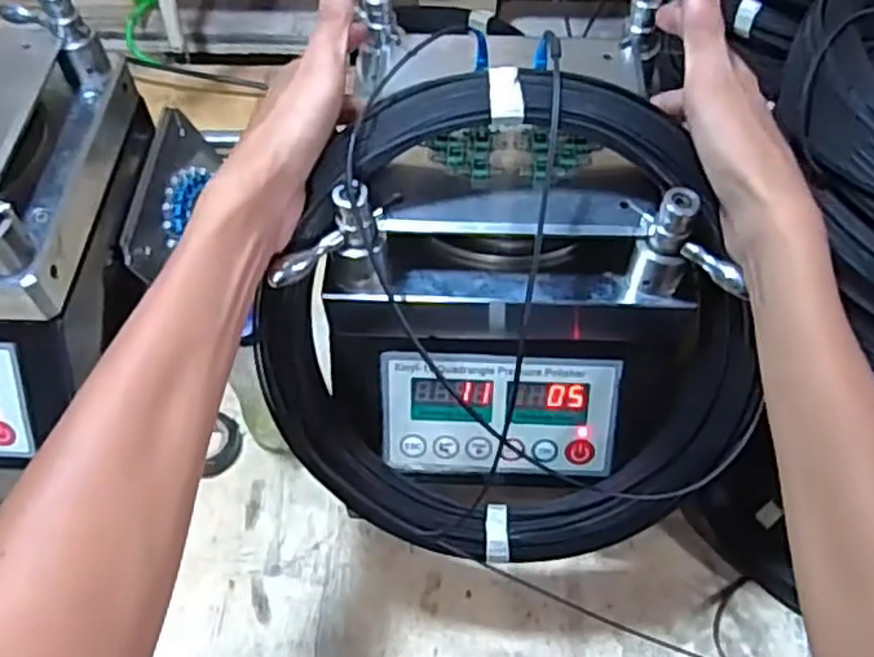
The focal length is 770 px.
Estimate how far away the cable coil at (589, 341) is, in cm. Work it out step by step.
Endpoints: (254, 325), (752, 325)
Actual span ≈ 29.4 cm
Span in pixels = 752 − 254 = 498 px
Depth = focal length × actual span / span in pixels = 770 × 29.4 / 498 = 45.5 cm
